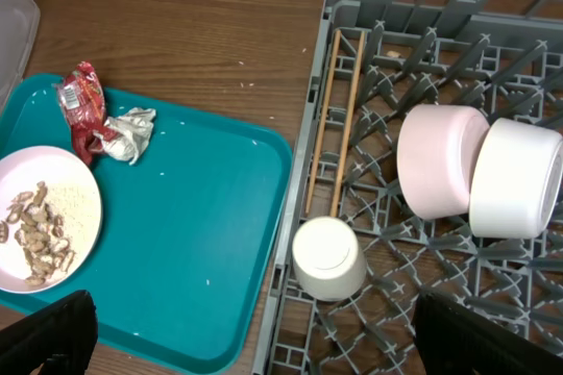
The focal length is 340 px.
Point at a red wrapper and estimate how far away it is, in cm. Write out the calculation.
Location: (78, 92)
Opposite edges: (67, 119), (104, 107)
Apparent span = √((104 - 67)² + (119 - 107)²) = 39 px
Real span ≈ 5.1 cm
Depth = focal length × real span / apparent span = 340 × 5.1 / 39 = 44.5 cm
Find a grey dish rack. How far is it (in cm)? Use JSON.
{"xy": [495, 270], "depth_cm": 36.3}
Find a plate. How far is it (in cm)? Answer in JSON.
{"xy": [42, 163], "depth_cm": 44.2}
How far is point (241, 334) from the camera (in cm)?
38.2
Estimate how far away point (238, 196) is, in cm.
42.5
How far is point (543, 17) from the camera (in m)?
0.374
